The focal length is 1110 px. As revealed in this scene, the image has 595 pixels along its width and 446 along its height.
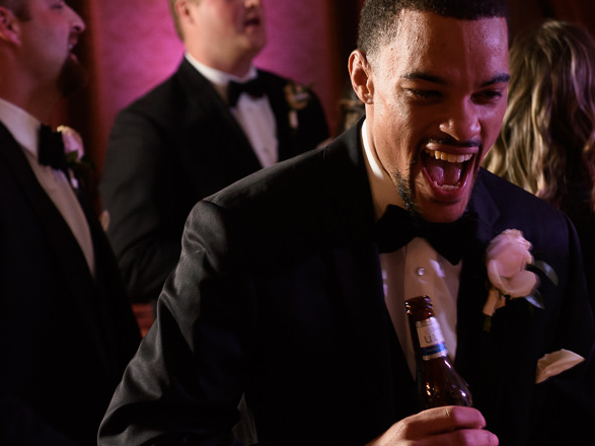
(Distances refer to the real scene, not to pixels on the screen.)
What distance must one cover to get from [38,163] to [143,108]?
1.14m

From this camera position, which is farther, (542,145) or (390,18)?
(542,145)

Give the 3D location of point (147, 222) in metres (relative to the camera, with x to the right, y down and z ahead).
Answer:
(-0.43, 0.00, 3.15)

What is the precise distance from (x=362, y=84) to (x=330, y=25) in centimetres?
597

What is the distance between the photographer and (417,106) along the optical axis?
1.38 metres

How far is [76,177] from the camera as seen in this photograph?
2404 millimetres

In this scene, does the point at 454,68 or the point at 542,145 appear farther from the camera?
the point at 542,145

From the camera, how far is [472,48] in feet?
4.49

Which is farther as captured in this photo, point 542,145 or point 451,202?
point 542,145

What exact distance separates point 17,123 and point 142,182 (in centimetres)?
98

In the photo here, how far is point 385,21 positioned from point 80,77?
114cm

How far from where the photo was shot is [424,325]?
1.35m

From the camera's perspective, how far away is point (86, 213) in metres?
2.36

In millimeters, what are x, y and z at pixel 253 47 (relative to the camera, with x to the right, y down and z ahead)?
(-147, -588, 3696)

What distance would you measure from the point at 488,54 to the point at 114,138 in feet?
7.15

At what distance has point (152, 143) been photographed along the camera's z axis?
3.28 m

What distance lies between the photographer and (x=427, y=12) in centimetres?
137

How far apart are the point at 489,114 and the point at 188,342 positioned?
0.47 meters

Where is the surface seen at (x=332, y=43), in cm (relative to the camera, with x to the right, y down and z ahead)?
(23, -119, 736)

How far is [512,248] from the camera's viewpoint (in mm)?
1446

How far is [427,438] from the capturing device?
1247 mm
